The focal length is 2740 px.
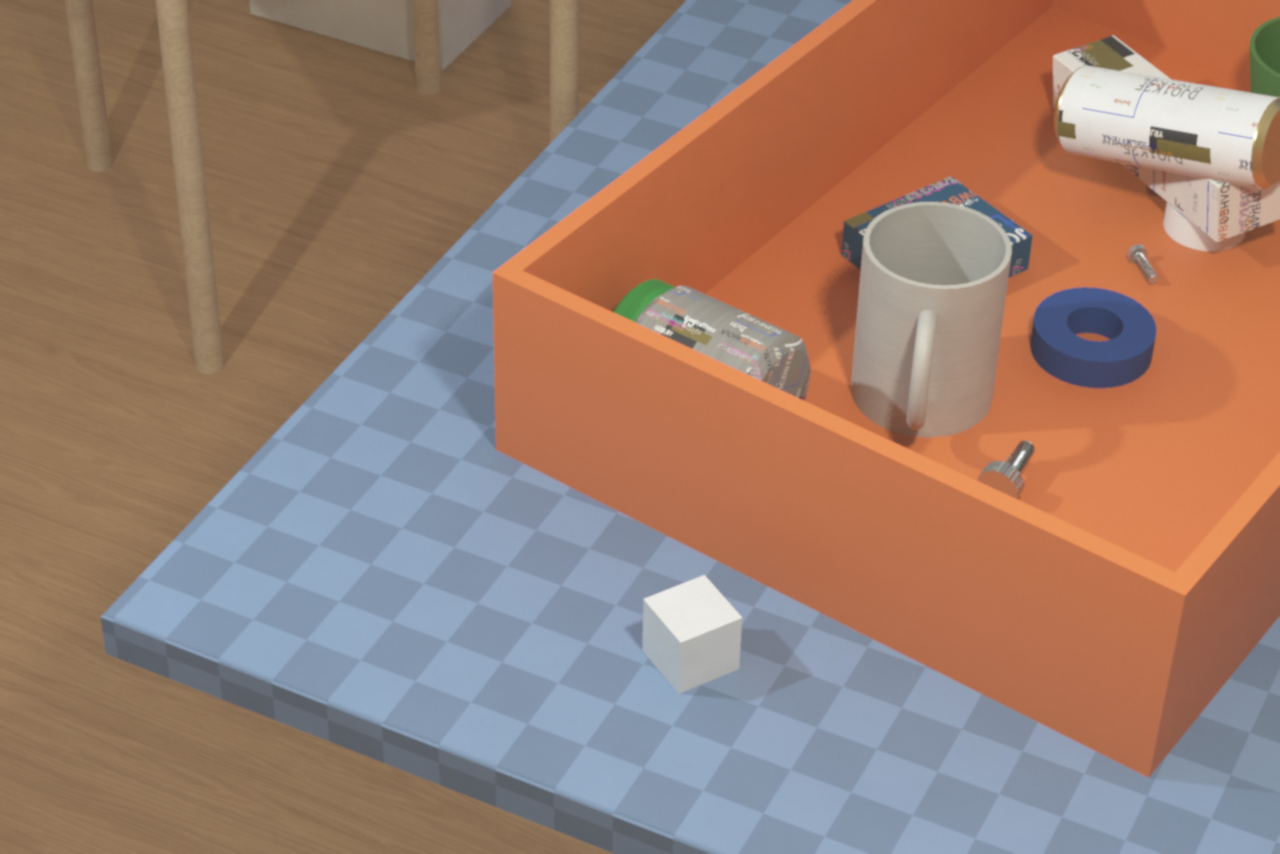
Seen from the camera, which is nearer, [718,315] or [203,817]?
[718,315]

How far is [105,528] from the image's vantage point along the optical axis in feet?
8.212

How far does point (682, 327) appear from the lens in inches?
57.14

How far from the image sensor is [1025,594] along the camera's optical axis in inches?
51.13

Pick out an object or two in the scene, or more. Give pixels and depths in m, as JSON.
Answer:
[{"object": "bolt", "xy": [1008, 471], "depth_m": 1.446}]

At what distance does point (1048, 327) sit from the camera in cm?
154.8

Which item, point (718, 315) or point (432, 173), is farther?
point (432, 173)

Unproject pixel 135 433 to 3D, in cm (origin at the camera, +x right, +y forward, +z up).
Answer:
(-48.0, 260.7, -0.6)

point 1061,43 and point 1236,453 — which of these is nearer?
point 1236,453

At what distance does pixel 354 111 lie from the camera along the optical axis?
9.975ft

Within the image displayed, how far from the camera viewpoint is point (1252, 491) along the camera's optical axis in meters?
1.292

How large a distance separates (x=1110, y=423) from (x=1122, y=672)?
258 millimetres

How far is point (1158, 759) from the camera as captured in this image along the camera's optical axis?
131.4cm

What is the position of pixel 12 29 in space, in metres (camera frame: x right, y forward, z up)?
(-0.724, 3.159, 0.459)

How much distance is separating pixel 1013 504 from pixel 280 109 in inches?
74.43

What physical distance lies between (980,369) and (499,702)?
0.334 meters

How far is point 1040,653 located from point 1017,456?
0.178m

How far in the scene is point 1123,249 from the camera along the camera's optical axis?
1640mm
